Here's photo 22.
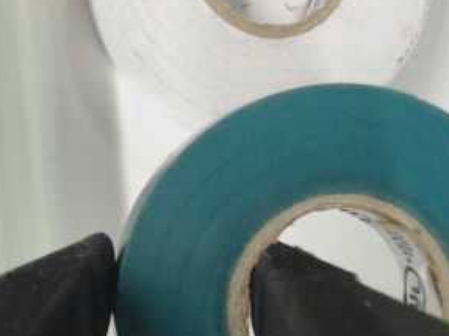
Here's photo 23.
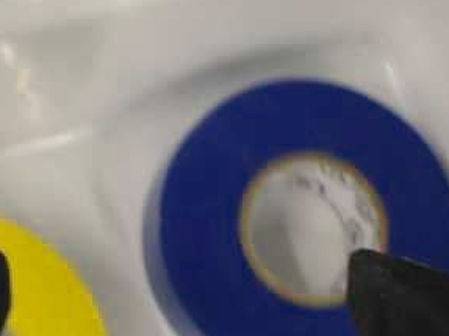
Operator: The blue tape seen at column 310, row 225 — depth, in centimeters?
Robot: 25.6cm.
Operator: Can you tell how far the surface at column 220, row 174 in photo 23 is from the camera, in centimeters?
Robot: 23.6cm.
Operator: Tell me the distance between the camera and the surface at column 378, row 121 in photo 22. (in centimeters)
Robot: 16.0cm.
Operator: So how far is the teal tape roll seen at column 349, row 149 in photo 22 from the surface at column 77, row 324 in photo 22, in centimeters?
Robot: 5.4cm.
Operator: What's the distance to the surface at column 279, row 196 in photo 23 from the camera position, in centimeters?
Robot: 25.5cm.
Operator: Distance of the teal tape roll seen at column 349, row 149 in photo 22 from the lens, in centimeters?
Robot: 15.9cm.
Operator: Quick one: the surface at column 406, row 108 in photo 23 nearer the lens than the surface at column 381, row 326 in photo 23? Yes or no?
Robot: No.
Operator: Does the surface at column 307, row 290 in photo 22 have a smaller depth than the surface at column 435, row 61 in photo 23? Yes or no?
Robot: Yes.
